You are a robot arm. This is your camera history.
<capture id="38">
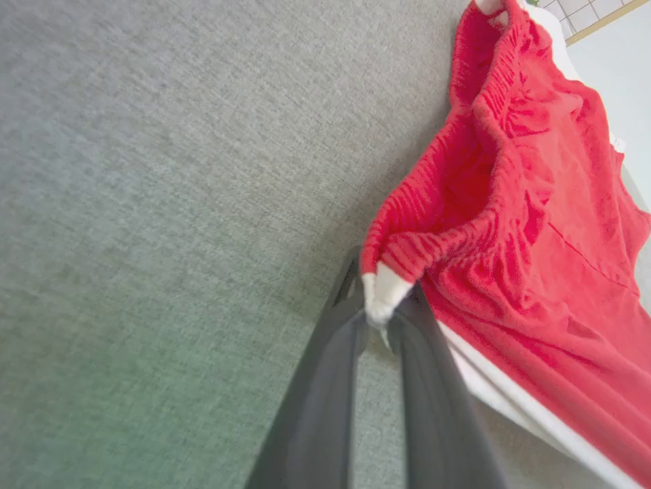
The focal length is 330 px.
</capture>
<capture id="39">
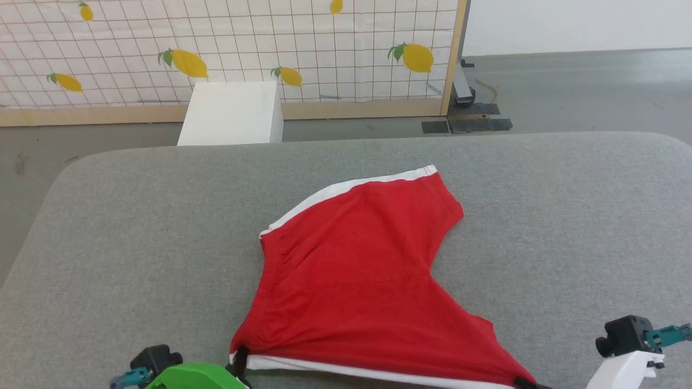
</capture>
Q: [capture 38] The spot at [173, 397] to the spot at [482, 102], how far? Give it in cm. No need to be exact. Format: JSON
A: {"estimate_cm": 17}
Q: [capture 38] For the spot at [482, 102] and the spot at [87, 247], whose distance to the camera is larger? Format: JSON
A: {"estimate": "spot at [482, 102]"}
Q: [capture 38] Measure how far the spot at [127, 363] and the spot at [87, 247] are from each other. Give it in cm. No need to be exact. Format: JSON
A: {"estimate_cm": 3}
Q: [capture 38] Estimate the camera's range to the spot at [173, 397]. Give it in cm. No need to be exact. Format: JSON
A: {"estimate_cm": 10}
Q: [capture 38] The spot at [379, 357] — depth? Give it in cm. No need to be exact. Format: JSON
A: {"estimate_cm": 13}
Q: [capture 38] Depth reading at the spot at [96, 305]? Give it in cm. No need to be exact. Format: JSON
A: {"estimate_cm": 9}
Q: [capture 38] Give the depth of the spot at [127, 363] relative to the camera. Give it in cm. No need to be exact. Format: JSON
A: {"estimate_cm": 10}
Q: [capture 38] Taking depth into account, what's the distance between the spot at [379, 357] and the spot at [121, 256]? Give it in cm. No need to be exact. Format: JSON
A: {"estimate_cm": 9}
